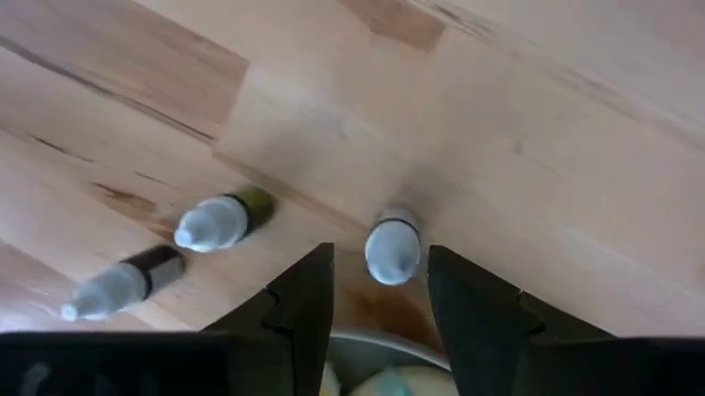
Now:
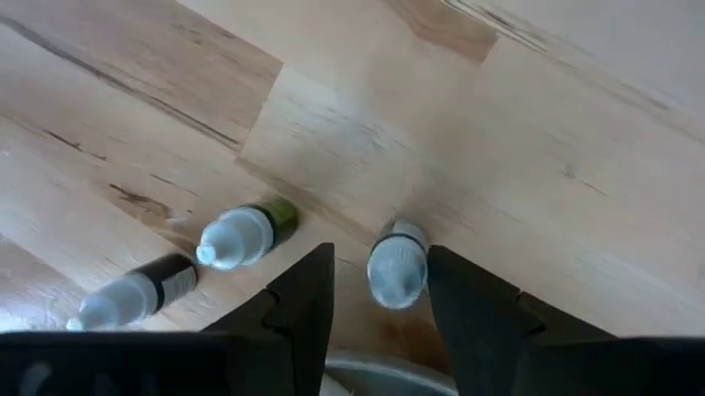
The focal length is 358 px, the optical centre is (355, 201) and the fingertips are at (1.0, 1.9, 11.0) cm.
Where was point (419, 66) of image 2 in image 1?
[375, 59]
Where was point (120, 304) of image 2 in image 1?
[111, 292]
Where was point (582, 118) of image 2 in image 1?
[527, 100]
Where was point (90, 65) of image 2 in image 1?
[77, 75]
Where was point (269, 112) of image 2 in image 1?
[240, 108]
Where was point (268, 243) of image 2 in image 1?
[242, 227]
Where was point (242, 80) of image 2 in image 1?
[214, 80]
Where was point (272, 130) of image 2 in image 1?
[245, 125]
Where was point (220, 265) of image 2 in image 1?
[198, 249]
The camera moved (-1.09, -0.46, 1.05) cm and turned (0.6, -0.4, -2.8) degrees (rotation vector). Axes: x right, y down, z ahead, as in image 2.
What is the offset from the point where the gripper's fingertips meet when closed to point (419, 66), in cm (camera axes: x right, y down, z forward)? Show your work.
In image 1: (375, 59)
Lens distortion: small
Corrected for the turn = (375, 59) rotated by (-0.6, 0.4, 2.8) degrees = (384, 64)
Shift in x = 384 - 419 = -35 px
Pixels from centre = 384 - 355 = 29 px
Depth = (focal length * move right - pixels from centre * move ahead) / shift = (358 * (-1.09) - 29 * 1.05) / (-35) = (-390.22 - 30.45) / (-35) = -420.67 / (-35) = 12.0 cm
Right of the camera = (x - centre x) * depth / focal length = (419 - 355) * 12.0 / 358 = 2.1 cm
Down from the camera = (y - centre y) * depth / focal length = (66 - 201) * 12.0 / 358 = -4.5 cm
From the fingertips = (right, down, depth) - fingertips = (2.1, -4.5, 12.0) - (1.0, 1.9, 11.0) = (1.1, -6.4, 1.0) cm
Between the fingers? no
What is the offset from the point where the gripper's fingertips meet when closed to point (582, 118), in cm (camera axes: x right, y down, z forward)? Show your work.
In image 1: (527, 100)
Lens distortion: small
Corrected for the turn = (527, 100) rotated by (-0.6, 0.4, 2.8) degrees = (534, 112)
Shift in x = 534 - 582 = -48 px
Pixels from centre = 534 - 355 = 179 px
Depth = (focal length * move right - pixels from centre * move ahead) / shift = (358 * (-1.09) - 179 * 1.05) / (-48) = (-390.22 - 187.95) / (-48) = -578.17 / (-48) = 12.0 cm
Right of the camera = (x - centre x) * depth / focal length = (582 - 355) * 12.0 / 358 = 7.6 cm
Down from the camera = (y - centre y) * depth / focal length = (118 - 201) * 12.0 / 358 = -2.8 cm
From the fingertips = (right, down, depth) - fingertips = (7.6, -2.8, 12.0) - (1.0, 1.9, 11.0) = (6.6, -4.7, 1.0) cm
Between the fingers? no
